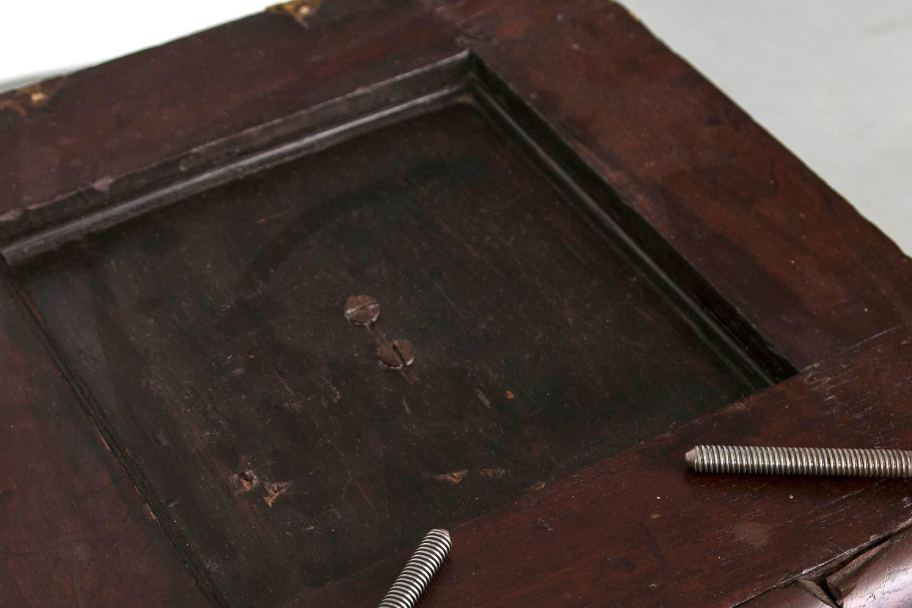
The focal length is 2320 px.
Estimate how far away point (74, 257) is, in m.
0.740
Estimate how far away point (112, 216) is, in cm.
75.2
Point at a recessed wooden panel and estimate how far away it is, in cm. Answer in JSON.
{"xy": [323, 382], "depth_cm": 70.4}
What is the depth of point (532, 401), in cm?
70.1
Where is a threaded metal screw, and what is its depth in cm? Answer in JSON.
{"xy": [883, 463], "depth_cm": 65.1}
